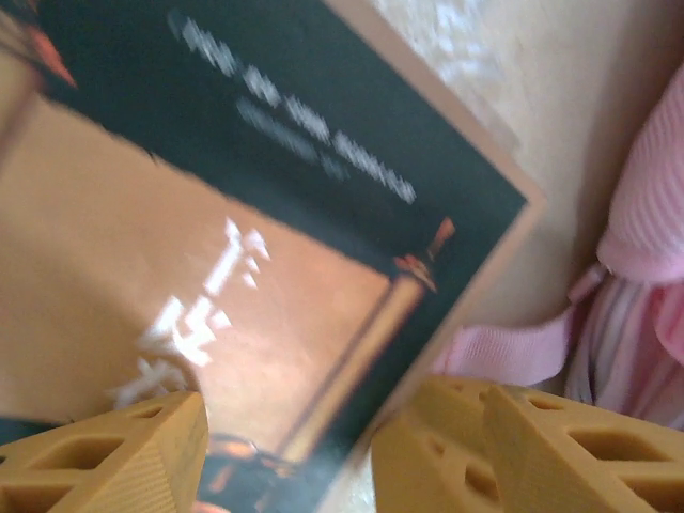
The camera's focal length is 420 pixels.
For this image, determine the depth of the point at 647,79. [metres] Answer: 0.143 m
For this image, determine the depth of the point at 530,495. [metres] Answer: 0.073 m
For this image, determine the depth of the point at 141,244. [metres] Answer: 0.078 m
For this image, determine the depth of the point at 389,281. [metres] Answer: 0.109 m
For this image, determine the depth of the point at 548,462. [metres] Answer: 0.066 m
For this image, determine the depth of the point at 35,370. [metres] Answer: 0.079 m
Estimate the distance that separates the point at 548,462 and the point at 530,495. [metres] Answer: 0.011 m
